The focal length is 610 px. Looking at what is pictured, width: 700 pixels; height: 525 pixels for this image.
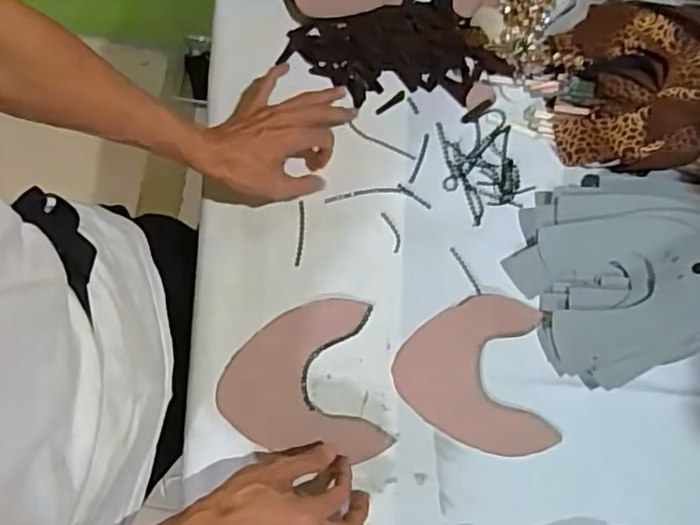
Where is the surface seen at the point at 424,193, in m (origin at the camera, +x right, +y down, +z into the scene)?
(0.081, -0.078, 0.684)

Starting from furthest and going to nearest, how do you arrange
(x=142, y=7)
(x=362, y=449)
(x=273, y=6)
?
1. (x=142, y=7)
2. (x=273, y=6)
3. (x=362, y=449)

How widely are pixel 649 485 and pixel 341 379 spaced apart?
12.98 inches

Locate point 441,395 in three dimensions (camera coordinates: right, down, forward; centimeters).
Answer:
(9.3, 13.7, 65.3)

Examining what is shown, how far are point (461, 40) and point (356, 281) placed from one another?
0.987 ft

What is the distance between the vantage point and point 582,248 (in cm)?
67.0

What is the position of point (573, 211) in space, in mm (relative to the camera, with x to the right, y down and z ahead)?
(234, -55, 666)

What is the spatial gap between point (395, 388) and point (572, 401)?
18.5cm

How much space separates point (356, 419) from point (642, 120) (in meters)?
0.425

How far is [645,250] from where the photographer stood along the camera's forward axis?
65.9 cm

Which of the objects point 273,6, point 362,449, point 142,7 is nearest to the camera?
point 362,449

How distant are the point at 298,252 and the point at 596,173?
0.343 meters

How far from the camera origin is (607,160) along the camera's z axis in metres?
0.686

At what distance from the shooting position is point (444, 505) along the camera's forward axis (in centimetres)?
64.2

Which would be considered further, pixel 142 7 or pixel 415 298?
pixel 142 7

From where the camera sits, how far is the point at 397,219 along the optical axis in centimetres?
67.8

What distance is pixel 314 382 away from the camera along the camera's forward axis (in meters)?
0.641

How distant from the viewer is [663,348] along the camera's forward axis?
2.070ft

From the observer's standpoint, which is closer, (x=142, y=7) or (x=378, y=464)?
(x=378, y=464)

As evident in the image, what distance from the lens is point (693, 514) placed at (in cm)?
66.3

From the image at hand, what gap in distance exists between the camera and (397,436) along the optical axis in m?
0.644

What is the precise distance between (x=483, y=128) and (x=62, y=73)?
1.526 ft
